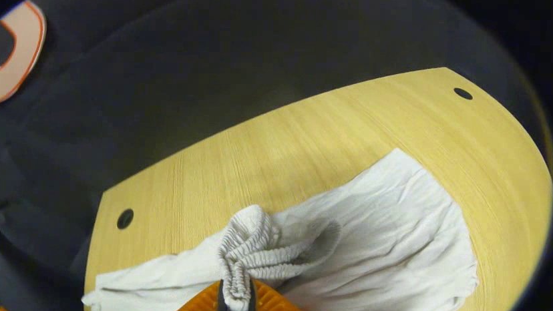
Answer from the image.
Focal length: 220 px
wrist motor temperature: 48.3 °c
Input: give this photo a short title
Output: gripper holding cloth on a wooden surface
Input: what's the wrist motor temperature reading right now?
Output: 48.3 °c
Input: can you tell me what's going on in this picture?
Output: an orange-tipped gripper is at a bunched-up part of a white cloth that's lying on a light wood surface, with dark material behind it.
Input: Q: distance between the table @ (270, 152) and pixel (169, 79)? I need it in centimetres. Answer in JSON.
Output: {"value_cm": 24.0}
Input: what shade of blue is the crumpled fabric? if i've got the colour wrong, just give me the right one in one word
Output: white
